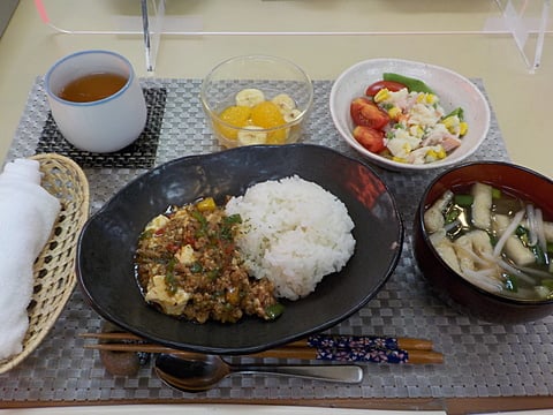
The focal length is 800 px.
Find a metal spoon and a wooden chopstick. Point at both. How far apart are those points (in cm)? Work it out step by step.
Metal spoon: pixel (219, 368), depth ≈ 52.1 cm
Wooden chopstick: pixel (277, 353), depth ≈ 52.9 cm
Difference in the image plane ≈ 3.8 cm
Depth difference = 52.9 − 52.1 = 0.8 cm
Total distance = √(difference in the image plane² + depth difference²) = √(3.8² + 0.8²) = 3.9 cm
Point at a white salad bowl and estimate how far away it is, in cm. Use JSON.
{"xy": [436, 81], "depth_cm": 68.6}
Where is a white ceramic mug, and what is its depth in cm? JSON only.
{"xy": [98, 113], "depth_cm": 61.4}
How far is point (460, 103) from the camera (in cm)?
67.3
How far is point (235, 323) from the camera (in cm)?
53.9
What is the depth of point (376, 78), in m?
0.69
